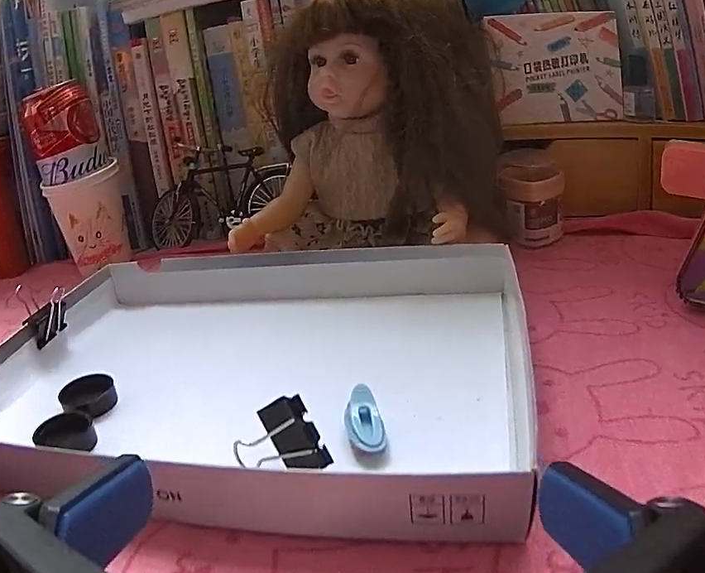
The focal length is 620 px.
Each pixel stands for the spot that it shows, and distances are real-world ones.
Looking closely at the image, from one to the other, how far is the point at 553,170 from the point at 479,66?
10.4cm

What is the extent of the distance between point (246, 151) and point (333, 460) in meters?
0.39

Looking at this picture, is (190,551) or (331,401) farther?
(331,401)

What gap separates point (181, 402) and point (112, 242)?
0.28 m

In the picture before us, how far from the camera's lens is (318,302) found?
42.6cm

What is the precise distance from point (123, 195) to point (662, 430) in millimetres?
540

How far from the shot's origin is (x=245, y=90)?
1.905 feet

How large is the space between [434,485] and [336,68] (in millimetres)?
324

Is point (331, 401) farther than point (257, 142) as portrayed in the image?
No

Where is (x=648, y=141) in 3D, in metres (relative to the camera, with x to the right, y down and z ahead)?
(0.259, -0.130, 0.489)

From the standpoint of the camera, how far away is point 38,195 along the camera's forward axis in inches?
23.47

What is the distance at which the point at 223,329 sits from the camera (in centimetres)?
40.6

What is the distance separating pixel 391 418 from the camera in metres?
0.29

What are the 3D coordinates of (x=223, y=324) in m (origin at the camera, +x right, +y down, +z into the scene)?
(-0.088, 0.025, 0.413)

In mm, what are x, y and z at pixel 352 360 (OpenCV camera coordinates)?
(0, 42, 348)

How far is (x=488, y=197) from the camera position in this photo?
1.467 feet

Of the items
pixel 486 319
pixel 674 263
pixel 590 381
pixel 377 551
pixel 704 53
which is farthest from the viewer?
pixel 704 53

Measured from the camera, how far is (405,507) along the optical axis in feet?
0.68

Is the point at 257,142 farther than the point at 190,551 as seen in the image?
Yes

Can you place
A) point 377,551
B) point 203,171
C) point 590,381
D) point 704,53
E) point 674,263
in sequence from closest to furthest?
point 377,551 < point 590,381 < point 674,263 < point 704,53 < point 203,171

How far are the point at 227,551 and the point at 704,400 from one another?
23.6cm

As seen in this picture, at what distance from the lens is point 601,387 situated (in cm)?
29.7

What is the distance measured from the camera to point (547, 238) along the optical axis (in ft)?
1.59
